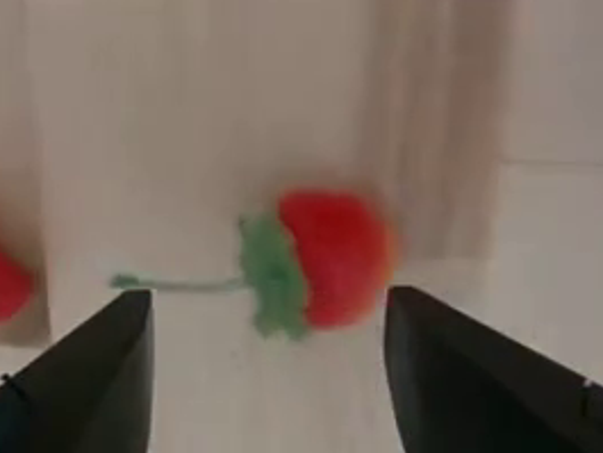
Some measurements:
**Give the depth of the surface at (23,442) relative to the camera.
Options: 2.4 inches | 0.6 inches | 4.7 inches | 1.2 inches**
2.4 inches

**Give the depth of the surface at (592,117) relative to the camera.
Options: 5.4 inches | 9.1 inches**
5.4 inches

**Give the depth of the surface at (460,101) relative to the camera.
Options: 16.3 inches | 9.5 inches | 28.1 inches | 5.5 inches**
5.5 inches

**Give the depth of the surface at (233,151) relative to the camera.
Options: 3.3 inches | 1.9 inches | 10.2 inches | 5.8 inches**
5.8 inches

**Give the depth of the surface at (424,219) relative to the camera.
Options: 5.8 inches | 20.9 inches | 8.9 inches | 13.7 inches**
5.8 inches

**Give the depth of the surface at (267,353) relative to the camera.
Options: 6.5 inches | 2.9 inches**
6.5 inches

**How much is the distance from the surface at (23,442) to the surface at (424,219)?
Options: 14.4 inches | 4.0 inches | 9.4 inches | 6.1 inches**
4.0 inches

